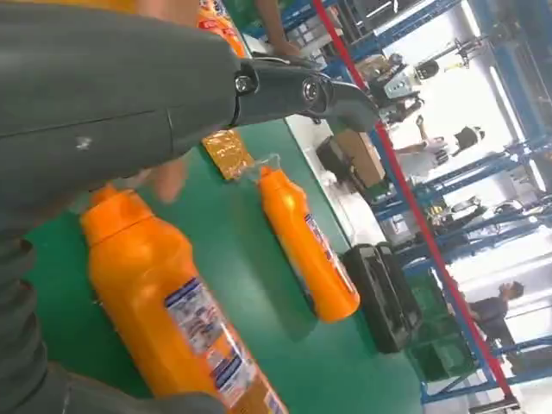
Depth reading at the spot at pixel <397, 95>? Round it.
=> 3.25 metres
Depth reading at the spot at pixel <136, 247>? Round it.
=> 0.27 metres
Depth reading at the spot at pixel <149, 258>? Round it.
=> 0.27 metres
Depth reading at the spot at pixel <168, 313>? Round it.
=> 0.27 metres
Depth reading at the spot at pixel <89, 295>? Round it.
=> 0.29 metres
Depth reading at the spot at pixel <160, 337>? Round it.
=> 0.26 metres
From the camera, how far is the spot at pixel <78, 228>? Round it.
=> 0.30 metres
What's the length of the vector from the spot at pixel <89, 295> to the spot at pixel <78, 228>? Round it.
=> 0.05 metres
